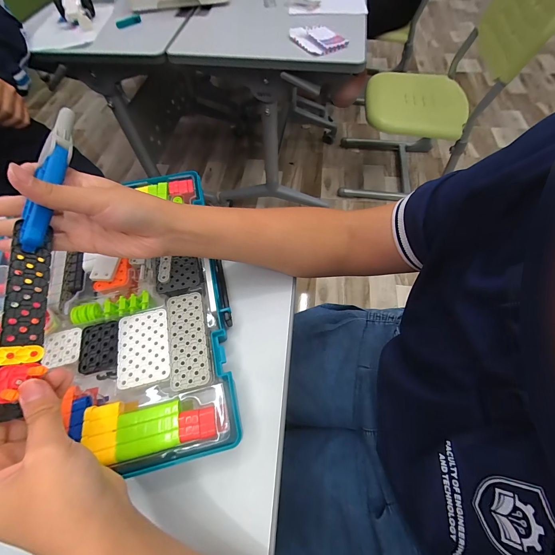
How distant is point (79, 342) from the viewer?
0.279 metres

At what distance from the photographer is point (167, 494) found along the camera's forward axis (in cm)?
25.1

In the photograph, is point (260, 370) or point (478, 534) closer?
point (478, 534)

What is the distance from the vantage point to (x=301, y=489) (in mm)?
363

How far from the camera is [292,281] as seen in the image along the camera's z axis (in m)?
0.357

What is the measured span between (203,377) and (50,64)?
916 millimetres

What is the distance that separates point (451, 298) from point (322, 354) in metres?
0.239

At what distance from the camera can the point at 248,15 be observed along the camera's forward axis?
76.3cm

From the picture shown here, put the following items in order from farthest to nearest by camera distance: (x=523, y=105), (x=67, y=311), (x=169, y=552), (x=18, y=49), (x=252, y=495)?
1. (x=523, y=105)
2. (x=18, y=49)
3. (x=67, y=311)
4. (x=252, y=495)
5. (x=169, y=552)

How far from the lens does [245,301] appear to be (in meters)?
0.344

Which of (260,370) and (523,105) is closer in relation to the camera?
(260,370)

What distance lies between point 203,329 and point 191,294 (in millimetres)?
46

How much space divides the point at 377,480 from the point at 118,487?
317 mm

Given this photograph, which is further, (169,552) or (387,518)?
(387,518)

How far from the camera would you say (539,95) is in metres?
1.233

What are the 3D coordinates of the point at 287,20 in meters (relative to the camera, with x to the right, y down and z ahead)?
(0.027, -0.678, 0.708)

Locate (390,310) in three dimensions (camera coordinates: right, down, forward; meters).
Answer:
(0.210, 0.062, 0.500)

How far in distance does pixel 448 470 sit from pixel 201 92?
62.32 inches

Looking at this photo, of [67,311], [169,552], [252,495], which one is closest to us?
[169,552]

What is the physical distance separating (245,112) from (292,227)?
146.9 centimetres

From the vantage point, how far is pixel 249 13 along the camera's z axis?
0.761 meters

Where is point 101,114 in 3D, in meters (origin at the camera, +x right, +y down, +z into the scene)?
(-1.064, -0.982, 1.622)

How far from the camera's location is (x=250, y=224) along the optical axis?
29.4cm
